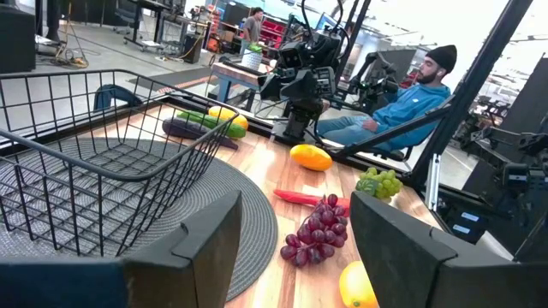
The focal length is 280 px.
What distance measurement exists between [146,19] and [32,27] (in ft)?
7.107

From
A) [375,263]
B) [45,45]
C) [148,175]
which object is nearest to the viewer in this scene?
[375,263]

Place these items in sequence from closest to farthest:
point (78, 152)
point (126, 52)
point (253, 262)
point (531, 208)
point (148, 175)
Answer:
point (148, 175), point (253, 262), point (78, 152), point (531, 208), point (126, 52)

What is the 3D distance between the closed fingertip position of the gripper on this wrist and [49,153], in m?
0.203

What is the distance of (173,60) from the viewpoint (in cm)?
451.7

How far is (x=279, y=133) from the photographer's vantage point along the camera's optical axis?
765mm

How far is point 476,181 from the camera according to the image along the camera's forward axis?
2.489 metres

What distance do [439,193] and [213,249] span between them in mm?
861

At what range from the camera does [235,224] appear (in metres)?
0.092

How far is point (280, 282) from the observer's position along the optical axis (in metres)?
0.324

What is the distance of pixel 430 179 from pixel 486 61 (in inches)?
11.93

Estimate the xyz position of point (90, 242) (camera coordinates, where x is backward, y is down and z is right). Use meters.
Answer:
(-0.290, 0.091, -0.196)

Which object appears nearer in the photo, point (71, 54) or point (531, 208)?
point (531, 208)

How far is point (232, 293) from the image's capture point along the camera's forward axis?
0.290 meters

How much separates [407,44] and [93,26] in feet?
18.093

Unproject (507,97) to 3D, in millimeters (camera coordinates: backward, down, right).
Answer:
(-3254, -707, 2747)

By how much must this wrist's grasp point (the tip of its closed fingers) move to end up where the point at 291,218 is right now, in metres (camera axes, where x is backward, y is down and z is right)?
(-0.340, 0.081, 0.015)

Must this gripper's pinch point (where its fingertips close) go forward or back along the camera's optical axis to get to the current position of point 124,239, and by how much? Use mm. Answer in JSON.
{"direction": "forward", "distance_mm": 147}

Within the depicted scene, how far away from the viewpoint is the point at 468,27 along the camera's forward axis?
3.465 m

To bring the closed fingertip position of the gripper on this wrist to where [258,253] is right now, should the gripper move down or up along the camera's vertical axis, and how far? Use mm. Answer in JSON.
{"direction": "down", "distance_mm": 105}

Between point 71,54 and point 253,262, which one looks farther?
point 71,54

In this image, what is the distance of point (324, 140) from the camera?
0.822m

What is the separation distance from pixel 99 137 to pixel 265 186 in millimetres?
303

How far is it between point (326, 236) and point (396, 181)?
0.324 metres

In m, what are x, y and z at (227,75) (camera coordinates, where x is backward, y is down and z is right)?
(-1.735, -0.507, -0.305)

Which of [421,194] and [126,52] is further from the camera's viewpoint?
[126,52]

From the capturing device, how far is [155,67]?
393.9 centimetres
